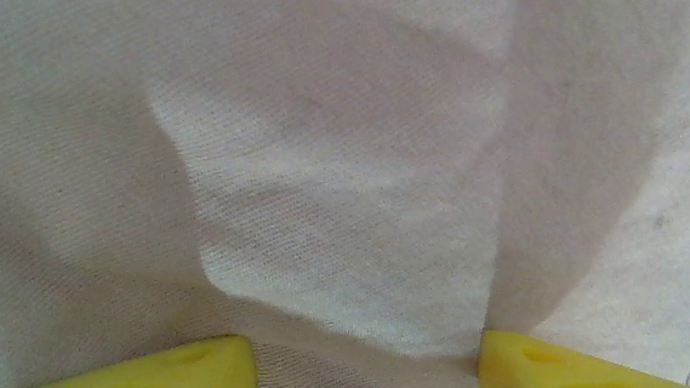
Report the distance the cloth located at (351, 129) lies ahead of the fingertips along the gripper's heading. In cm, please. Answer: 1.5
Seen from my wrist camera, is the cloth above or below my line, and how far, in cm? Answer: 4.2 up
